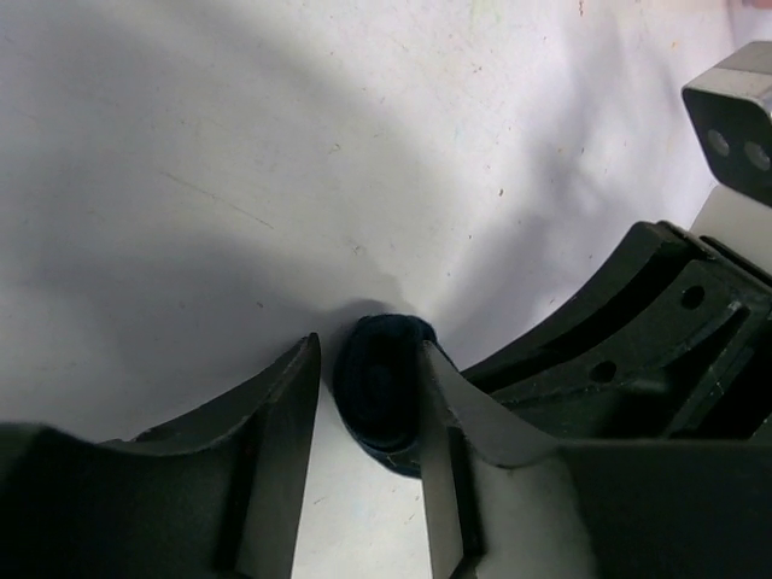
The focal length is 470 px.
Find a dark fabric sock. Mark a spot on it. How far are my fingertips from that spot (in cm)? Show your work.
Where the fingertips would meet: at (365, 348), depth ≈ 14.9 cm
Dark fabric sock: at (376, 364), depth ≈ 16.1 cm
Forward = object depth - fingertip depth = 16.1 - 14.9 = 1.2 cm
Right of the fingertips ≈ 0.3 cm
Down from the fingertips ≈ 0.7 cm
Total distance = √(forward² + right² + down²) = √(1.2² + 0.3² + 0.7²) = 1.4 cm
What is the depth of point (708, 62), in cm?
29.2
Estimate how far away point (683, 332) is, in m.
0.131
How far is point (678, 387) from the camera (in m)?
0.139
